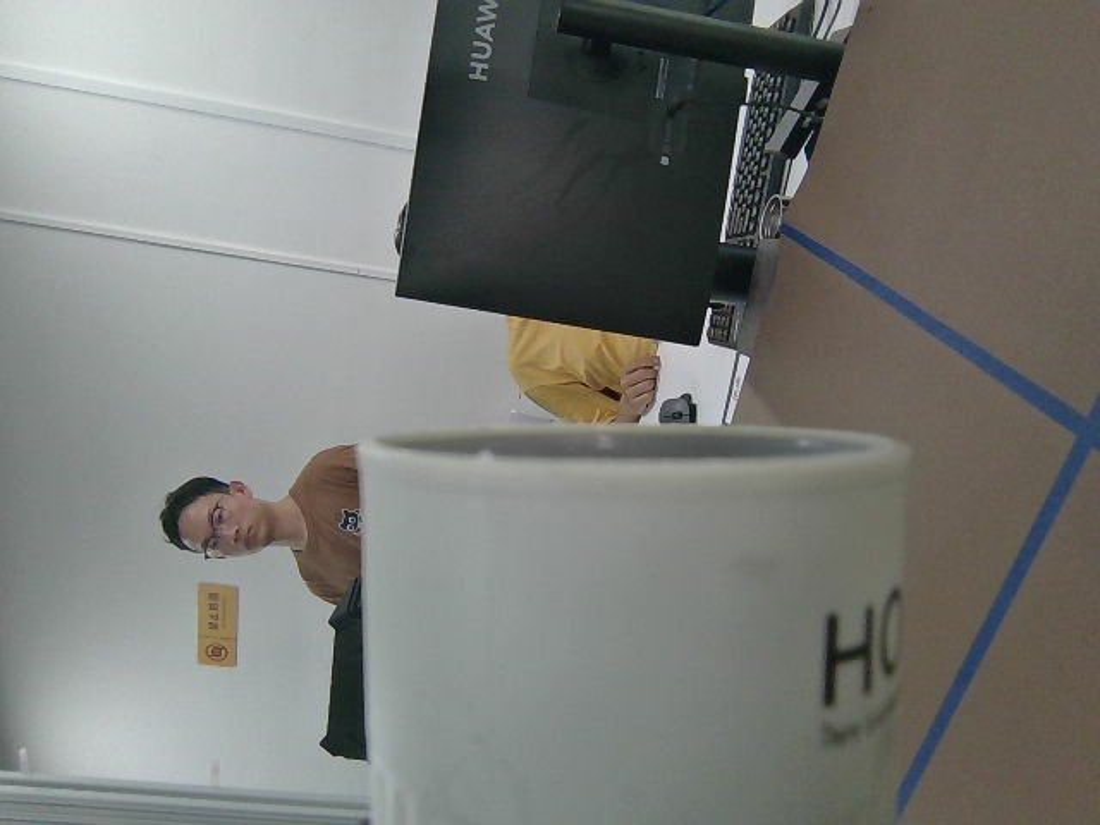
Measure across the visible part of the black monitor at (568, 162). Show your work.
Real span ≈ 31.3 cm
Edge pixels: (417, 138), (726, 188)
Span in pixels = √((726 - 417)² + (188 - 138)²) = 313 px
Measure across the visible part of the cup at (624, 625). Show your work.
Real span ≈ 8.9 cm
Edge pixels: (366, 625), (899, 625)
Span in pixels = 899 - 366 = 533 px
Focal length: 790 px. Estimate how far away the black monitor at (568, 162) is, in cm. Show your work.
Distance = focal length × real span / span in pixels = 790 × 31.3 / 313 = 79.0 cm
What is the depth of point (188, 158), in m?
2.461
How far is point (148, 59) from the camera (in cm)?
234.4
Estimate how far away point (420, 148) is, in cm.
76.2
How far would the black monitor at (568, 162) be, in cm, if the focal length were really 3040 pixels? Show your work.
Distance = focal length × real span / span in pixels = 3040 × 31.3 / 313 = 304.0 cm
